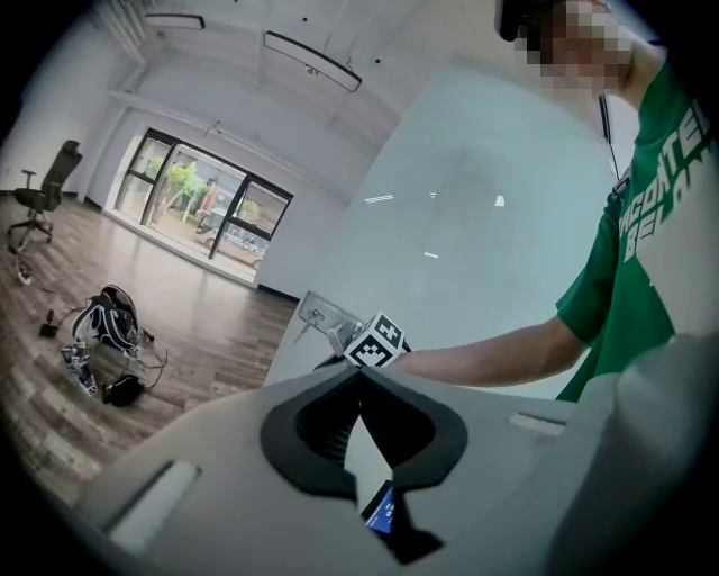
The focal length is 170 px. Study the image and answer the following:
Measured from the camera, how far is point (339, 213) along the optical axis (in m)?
2.94

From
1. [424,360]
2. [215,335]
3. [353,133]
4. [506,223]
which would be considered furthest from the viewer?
[353,133]

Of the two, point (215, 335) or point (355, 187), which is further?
point (355, 187)

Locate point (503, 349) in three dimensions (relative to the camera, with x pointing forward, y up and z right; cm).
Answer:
(19.0, -9.2, 20.7)

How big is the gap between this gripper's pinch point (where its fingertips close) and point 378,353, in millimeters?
148

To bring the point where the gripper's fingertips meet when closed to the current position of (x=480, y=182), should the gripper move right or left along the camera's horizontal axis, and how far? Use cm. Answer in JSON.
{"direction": "right", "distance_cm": 61.9}

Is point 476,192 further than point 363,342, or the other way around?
point 476,192

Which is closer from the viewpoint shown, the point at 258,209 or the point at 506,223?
the point at 506,223

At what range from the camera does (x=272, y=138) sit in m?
2.06

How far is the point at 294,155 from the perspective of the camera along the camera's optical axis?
7.514ft

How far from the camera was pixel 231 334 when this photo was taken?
4.728 ft

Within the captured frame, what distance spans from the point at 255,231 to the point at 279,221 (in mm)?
495

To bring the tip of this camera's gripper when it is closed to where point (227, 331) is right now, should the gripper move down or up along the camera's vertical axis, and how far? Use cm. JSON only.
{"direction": "down", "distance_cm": 41.9}

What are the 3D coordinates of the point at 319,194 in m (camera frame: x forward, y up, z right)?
(2.740, 1.602, -0.684)

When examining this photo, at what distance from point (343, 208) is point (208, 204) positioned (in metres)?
2.49

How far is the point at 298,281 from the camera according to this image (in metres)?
3.06

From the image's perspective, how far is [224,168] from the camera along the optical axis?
218.4 cm

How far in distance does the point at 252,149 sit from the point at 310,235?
5.829ft

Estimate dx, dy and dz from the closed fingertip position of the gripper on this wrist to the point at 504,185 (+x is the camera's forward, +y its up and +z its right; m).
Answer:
(0.524, 0.568, 0.746)

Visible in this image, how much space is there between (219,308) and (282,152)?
252.0cm

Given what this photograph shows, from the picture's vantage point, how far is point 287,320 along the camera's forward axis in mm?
2366

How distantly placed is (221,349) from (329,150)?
322.6 cm

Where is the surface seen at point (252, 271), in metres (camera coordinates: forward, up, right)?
(2.908, 0.251, -2.016)

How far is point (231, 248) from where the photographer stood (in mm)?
2661

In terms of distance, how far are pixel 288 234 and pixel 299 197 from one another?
67.5 cm

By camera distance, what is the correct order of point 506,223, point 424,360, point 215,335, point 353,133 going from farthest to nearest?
1. point 353,133
2. point 215,335
3. point 506,223
4. point 424,360

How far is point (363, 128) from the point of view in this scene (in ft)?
7.72
